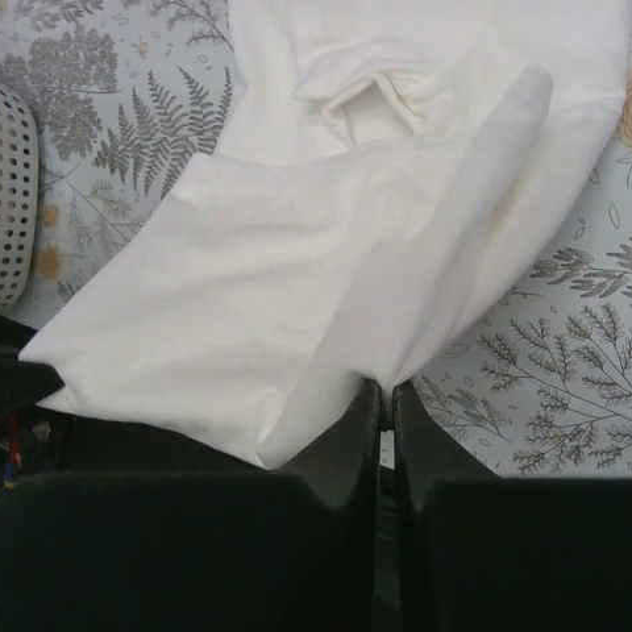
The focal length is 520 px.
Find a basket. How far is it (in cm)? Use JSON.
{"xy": [4, 138], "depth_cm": 39.3}
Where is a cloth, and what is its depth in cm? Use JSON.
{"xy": [373, 196], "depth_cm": 24.6}
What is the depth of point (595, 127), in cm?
24.8
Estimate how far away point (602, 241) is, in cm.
27.5
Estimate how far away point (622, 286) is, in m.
0.272
